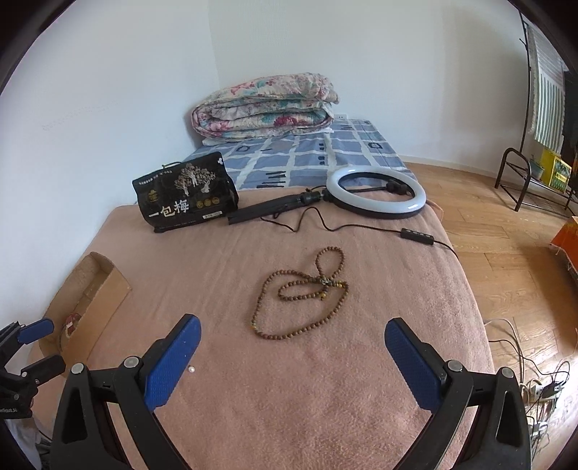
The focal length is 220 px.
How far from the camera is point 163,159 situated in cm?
85.0

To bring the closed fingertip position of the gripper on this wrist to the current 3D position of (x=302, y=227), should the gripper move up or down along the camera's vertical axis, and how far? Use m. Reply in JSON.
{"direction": "up", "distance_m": 0.081}

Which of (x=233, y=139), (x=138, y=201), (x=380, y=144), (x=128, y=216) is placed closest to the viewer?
(x=138, y=201)

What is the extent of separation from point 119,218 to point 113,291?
15.69 inches

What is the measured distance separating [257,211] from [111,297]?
351 mm

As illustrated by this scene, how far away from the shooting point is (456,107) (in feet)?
3.327

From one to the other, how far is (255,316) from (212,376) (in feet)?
0.342

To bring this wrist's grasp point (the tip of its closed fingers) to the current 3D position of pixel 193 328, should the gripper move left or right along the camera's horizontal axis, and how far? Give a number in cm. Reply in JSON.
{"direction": "left", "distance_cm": 5.0}

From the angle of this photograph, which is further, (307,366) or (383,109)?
(383,109)

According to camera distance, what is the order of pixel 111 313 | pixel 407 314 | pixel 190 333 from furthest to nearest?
pixel 111 313 → pixel 407 314 → pixel 190 333

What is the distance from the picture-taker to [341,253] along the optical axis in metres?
0.368

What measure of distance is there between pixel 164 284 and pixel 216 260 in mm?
112

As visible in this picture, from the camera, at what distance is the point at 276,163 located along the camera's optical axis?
738mm

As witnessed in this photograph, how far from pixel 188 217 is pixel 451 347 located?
0.563 metres

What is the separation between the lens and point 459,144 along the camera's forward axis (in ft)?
3.937

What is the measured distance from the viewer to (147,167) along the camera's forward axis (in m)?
0.758

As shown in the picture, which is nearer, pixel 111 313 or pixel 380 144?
pixel 111 313

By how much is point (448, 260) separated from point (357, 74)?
1378mm

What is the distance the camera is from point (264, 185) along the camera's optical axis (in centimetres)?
61.8

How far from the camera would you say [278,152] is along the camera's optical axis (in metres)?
0.830

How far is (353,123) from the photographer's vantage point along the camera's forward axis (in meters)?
1.156

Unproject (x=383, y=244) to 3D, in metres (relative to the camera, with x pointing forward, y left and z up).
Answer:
(0.377, -0.167, 0.011)

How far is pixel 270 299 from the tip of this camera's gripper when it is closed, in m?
0.196

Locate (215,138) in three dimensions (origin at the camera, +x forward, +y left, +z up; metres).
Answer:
(1.029, 0.400, 0.597)

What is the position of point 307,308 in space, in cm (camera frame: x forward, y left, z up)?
(30.3, -2.4, -8.1)

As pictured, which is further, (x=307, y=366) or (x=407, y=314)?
(x=407, y=314)

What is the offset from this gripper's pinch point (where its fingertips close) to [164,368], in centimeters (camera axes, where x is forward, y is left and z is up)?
(-6.1, 5.1, -1.0)
